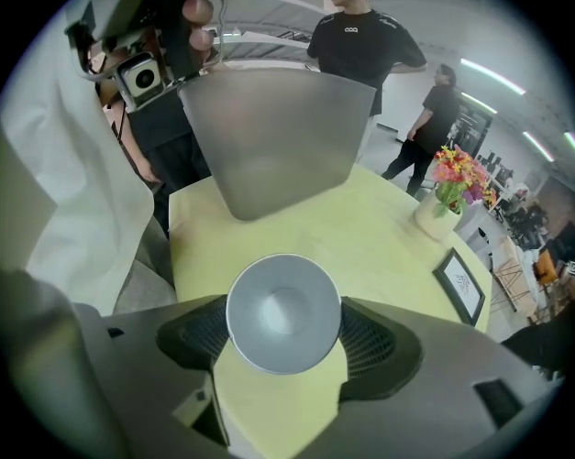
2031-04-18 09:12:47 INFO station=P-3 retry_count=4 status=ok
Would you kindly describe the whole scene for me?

A gripper holds a round, grey object above a pale yellow-green table, with a large grey container at the table's far side. A vase and a small framed picture are on the right of the table. People in dark clothing stand in a bright, busy indoor workspace behind it.

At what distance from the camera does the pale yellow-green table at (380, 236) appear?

26.6 centimetres from the camera.

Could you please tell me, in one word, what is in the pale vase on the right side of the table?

Flowers

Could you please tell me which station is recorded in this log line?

The station recorded in the log line is P-3.

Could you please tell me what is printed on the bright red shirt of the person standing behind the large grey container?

The shirt of the person behind the container is actually black, with small light lettering on the chest.

